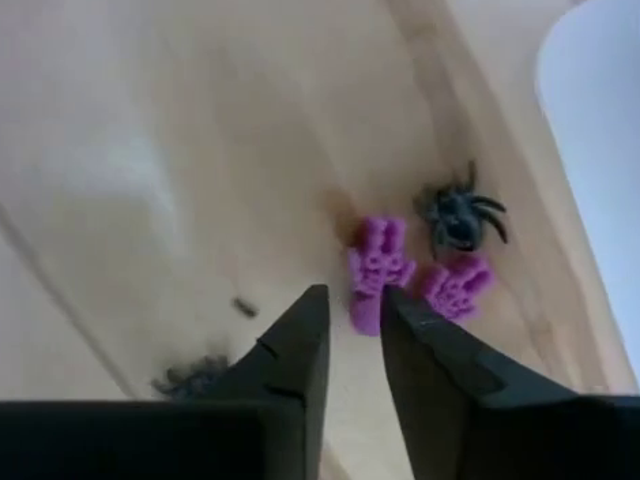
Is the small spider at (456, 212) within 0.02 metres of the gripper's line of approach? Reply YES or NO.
NO.
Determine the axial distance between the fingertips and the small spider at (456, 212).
3.4 centimetres.
